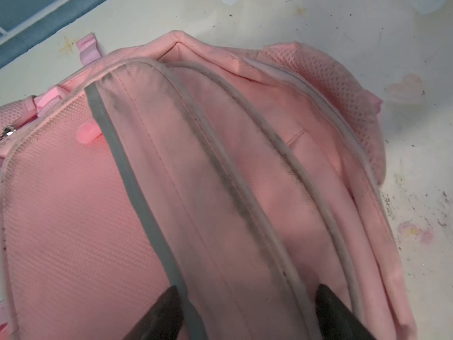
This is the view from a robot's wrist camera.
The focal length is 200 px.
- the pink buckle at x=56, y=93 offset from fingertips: Left 15.8 centimeters; up 7.2 centimeters; forward 11.1 centimeters
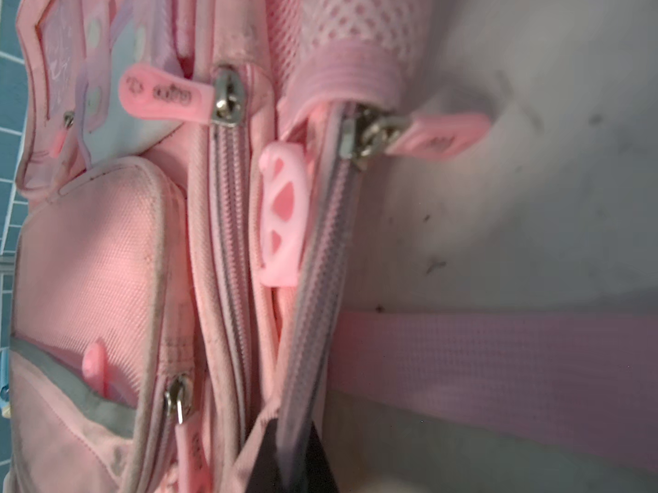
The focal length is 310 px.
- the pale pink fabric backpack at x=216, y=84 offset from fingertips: Left 2.0 centimeters; up 8.8 centimeters; forward 3.3 centimeters
